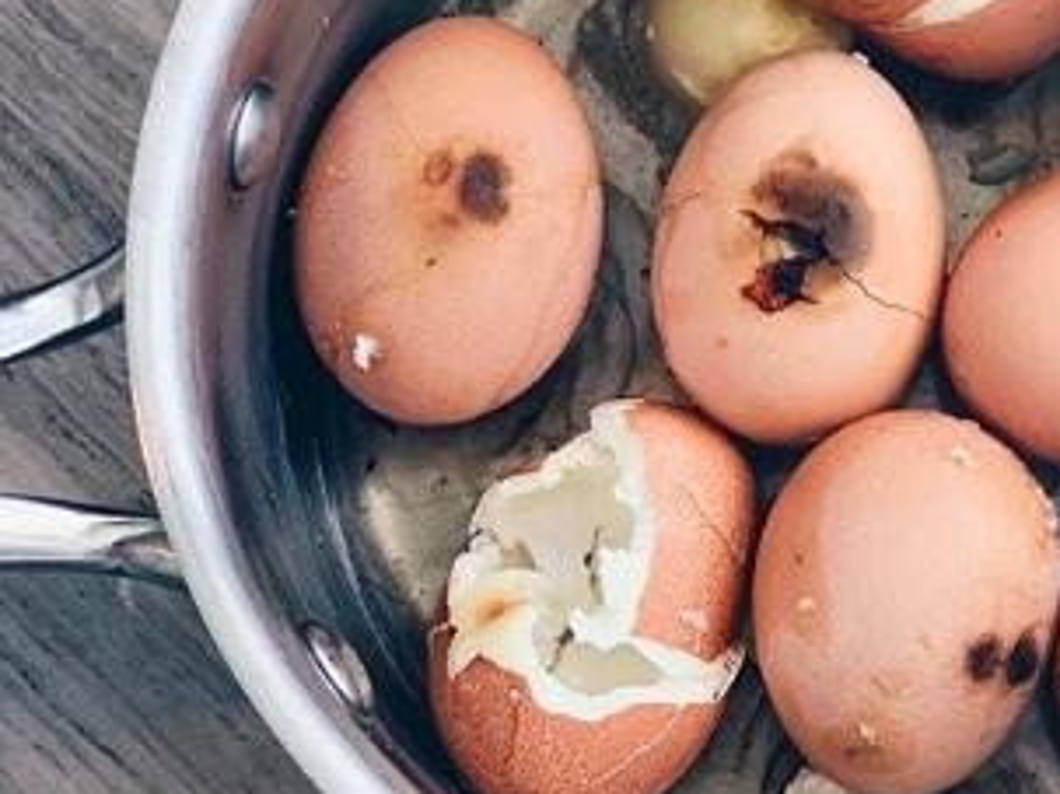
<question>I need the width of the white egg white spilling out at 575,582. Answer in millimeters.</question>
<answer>35 mm</answer>
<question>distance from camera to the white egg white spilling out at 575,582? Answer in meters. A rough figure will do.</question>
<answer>0.50 m</answer>
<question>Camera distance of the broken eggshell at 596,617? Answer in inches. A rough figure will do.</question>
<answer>19 in</answer>
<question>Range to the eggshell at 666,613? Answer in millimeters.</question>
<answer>495 mm</answer>
